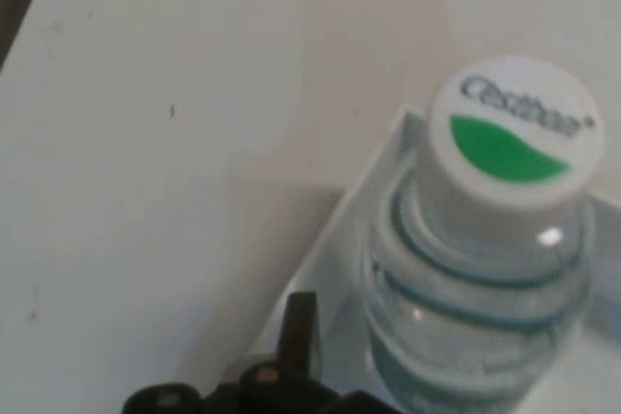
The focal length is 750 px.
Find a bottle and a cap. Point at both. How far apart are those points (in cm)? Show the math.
Bottle: at (476, 248), depth: about 16.9 cm
Cap: at (510, 154), depth: about 15.0 cm
Gap across the image: about 2.1 cm
Depth gap = 16.9 - 15.0 = 1.9 cm
Total distance = sqrt(gap across the image^2 + depth gap^2) = sqrt(2.1^2 + 1.9^2) = 2.8 cm
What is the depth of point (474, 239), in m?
0.166
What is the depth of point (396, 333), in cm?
20.5
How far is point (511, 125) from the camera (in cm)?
15.2
